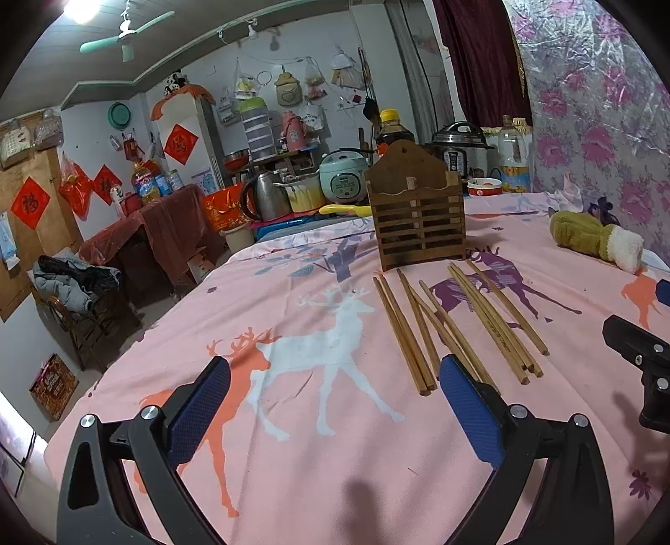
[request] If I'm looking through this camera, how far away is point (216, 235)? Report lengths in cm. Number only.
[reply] 214
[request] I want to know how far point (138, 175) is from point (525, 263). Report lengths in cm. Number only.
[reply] 207
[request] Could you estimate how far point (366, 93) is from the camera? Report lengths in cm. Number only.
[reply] 192
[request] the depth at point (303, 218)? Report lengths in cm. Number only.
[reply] 101
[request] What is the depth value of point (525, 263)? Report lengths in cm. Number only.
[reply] 30
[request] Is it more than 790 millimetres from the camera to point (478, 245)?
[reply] no
